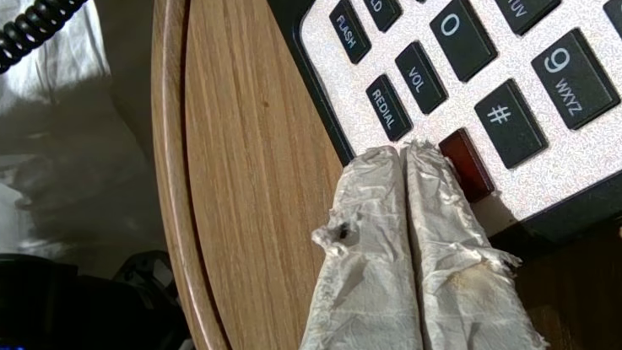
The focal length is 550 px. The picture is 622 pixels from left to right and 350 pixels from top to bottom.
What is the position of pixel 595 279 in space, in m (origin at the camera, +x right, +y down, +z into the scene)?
(0.070, 0.026, 0.128)

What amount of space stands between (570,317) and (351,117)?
7.6 centimetres

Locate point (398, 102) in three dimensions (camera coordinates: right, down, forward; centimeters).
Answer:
(2.0, -1.6, 12.4)

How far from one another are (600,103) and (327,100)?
0.073 meters

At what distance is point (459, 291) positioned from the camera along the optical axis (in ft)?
0.270

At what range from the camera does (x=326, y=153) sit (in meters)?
0.191

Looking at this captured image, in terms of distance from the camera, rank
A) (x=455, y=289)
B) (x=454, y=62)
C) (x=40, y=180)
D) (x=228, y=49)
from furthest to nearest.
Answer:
(x=40, y=180) > (x=228, y=49) > (x=454, y=62) > (x=455, y=289)

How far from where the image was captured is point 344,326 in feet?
0.257

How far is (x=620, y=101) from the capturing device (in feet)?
0.277

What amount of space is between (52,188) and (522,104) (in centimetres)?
47.0

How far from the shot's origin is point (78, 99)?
17.26 inches

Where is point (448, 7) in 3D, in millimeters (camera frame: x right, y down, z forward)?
(27, -33, 107)

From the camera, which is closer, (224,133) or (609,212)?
(609,212)

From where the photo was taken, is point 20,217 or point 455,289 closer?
point 455,289

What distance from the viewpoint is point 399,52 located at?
0.401 feet

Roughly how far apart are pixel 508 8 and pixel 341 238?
5.2 centimetres

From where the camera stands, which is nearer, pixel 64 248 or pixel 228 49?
pixel 228 49

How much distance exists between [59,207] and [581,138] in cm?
49.8

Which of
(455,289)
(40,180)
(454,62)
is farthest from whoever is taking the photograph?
(40,180)

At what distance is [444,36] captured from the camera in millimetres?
110

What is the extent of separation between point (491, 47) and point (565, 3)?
0.052ft

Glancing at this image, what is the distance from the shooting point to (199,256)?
259 millimetres

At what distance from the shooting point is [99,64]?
41.8cm
